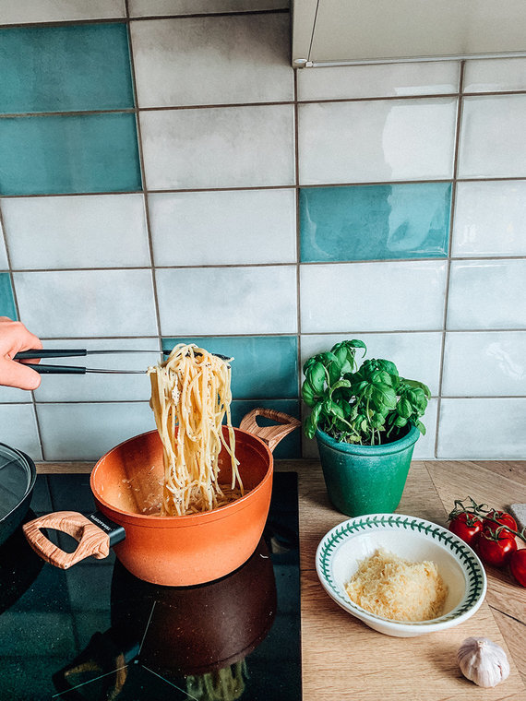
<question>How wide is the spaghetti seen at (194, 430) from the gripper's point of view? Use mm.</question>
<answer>89 millimetres</answer>
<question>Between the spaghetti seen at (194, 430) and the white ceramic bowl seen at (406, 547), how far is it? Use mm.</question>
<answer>297 millimetres</answer>
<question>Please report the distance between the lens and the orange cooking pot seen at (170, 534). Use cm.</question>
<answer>84 centimetres</answer>
